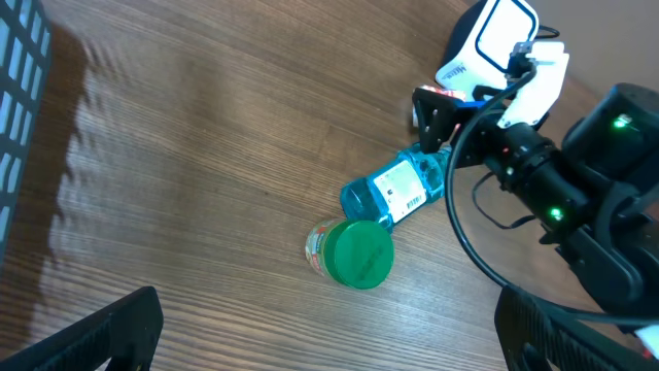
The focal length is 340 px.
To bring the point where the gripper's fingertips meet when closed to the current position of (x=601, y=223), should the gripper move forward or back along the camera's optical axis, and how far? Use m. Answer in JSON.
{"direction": "forward", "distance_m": 0.152}

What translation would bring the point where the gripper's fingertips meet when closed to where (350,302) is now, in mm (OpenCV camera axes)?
(25, 105, 302)

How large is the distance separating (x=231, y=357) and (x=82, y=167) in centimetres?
23.4

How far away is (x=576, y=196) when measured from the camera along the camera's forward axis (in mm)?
273

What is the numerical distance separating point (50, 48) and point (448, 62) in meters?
0.43

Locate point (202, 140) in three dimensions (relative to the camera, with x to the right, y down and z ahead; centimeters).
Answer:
(-13.4, -4.8, 34.9)

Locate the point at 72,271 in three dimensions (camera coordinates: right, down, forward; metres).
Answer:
(-0.231, 0.076, 0.296)

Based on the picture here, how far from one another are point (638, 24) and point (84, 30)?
71.2 centimetres

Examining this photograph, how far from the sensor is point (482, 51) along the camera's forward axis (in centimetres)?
42.7

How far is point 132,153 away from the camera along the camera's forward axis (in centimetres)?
32.2

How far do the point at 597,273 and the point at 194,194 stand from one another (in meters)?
0.36

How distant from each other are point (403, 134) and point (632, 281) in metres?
0.28

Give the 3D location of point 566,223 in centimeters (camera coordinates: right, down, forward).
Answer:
(19.7, 3.1, 27.5)

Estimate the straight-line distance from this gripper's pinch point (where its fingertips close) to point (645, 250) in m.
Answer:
0.26

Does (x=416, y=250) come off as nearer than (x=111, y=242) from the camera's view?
No

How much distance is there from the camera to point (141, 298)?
8.6 cm

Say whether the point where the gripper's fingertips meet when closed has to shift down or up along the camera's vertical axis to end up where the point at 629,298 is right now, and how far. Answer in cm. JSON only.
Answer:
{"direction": "down", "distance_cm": 4.5}

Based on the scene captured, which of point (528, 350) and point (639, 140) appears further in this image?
point (639, 140)

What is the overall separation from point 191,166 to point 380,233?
0.667 ft

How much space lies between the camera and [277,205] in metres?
0.37

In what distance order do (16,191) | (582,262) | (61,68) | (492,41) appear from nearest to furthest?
(582,262)
(16,191)
(61,68)
(492,41)

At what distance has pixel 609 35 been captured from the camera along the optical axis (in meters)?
0.51

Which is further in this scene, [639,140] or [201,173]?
[201,173]

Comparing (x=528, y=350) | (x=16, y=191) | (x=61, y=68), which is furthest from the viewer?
(x=61, y=68)

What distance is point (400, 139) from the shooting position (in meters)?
0.45

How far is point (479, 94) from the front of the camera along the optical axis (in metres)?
0.42

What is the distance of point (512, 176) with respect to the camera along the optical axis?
31.4 centimetres
